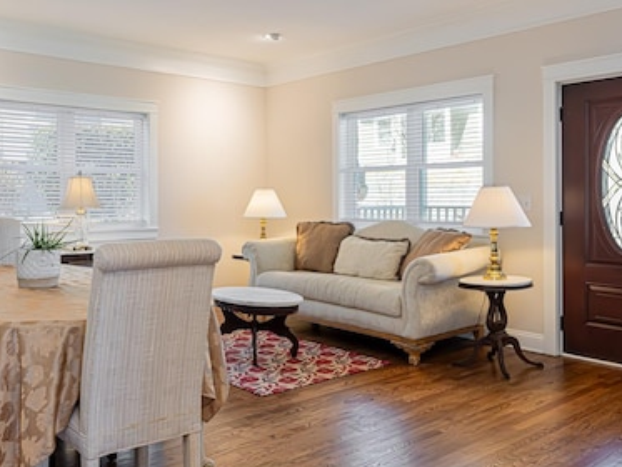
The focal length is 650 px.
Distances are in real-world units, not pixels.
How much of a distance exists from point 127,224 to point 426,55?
10.1 ft

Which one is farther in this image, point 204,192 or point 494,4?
point 204,192

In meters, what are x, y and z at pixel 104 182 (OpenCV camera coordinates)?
(-1.92, -0.47, 5.86)

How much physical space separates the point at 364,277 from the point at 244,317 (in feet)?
3.36

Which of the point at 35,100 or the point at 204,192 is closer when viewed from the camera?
the point at 35,100

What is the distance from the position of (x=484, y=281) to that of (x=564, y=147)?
45.6 inches

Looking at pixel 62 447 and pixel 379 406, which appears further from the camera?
pixel 379 406

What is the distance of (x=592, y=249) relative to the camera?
466cm

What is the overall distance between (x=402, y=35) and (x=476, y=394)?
3.20 meters

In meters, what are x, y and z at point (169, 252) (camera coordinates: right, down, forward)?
(-0.45, 0.06, 2.03)

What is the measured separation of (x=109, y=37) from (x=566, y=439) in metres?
4.70

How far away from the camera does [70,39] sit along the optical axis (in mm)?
5452

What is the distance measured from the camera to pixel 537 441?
3.13 metres

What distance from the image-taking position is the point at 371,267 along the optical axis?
530 centimetres

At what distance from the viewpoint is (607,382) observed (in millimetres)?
4159

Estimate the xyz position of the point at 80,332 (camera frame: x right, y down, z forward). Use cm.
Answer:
(-76, 33, 209)

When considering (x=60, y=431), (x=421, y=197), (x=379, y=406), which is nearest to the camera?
(x=60, y=431)

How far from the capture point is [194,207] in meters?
6.45

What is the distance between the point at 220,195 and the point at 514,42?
3142 mm

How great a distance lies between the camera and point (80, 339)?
6.87ft

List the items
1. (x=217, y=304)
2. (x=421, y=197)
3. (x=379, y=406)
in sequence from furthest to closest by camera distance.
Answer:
(x=421, y=197) → (x=217, y=304) → (x=379, y=406)

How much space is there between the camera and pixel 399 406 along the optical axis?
3620mm

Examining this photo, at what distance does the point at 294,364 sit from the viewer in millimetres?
4427
